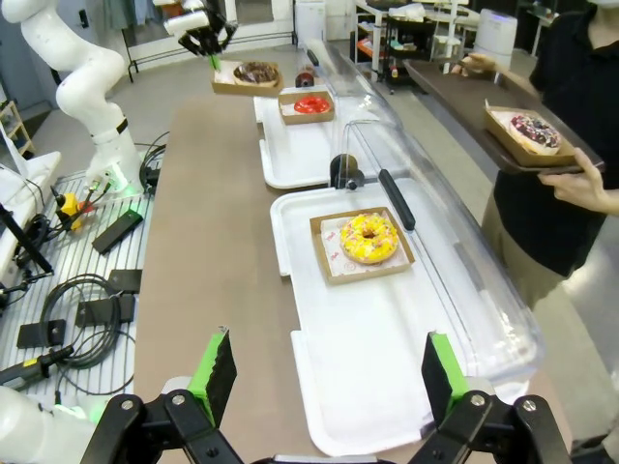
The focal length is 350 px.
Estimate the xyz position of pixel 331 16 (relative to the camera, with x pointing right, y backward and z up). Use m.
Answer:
(0.257, -3.639, 2.698)

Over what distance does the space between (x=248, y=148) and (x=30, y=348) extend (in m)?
0.711

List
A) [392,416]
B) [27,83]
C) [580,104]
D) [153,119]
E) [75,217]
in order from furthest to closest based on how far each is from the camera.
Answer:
[27,83]
[153,119]
[75,217]
[580,104]
[392,416]

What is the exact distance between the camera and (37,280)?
0.661 metres

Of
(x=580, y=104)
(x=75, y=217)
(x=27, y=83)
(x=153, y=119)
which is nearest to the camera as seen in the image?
(x=580, y=104)

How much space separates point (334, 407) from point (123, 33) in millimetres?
4430

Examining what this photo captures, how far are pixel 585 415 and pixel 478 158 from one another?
1.748 meters

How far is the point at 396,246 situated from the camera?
0.549 m

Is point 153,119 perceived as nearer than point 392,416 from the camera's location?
No

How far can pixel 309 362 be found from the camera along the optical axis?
0.437 m

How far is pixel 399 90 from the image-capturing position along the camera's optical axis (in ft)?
9.539

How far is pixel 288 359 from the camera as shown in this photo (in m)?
0.463

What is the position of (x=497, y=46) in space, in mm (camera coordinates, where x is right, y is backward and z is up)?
(1722, -2551, 1777)

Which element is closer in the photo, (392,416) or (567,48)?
(392,416)

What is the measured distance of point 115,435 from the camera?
0.258 ft

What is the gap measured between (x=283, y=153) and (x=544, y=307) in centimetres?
145.0

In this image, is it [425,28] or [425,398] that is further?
[425,28]

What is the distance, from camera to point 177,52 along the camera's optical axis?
141.34 inches

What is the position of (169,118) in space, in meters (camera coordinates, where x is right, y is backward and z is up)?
(-1.170, -2.654, 1.019)

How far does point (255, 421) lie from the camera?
1.330ft

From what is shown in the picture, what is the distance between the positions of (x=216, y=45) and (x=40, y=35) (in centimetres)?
47.3

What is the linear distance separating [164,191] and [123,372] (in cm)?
38.9

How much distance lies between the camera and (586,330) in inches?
51.37
